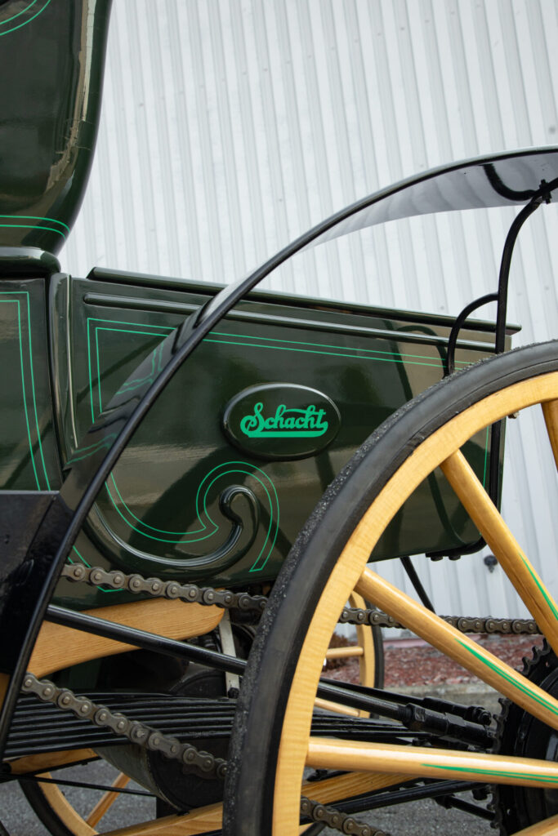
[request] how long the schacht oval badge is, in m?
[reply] ~0.17 m.
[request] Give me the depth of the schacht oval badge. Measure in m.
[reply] ~1.58 m.
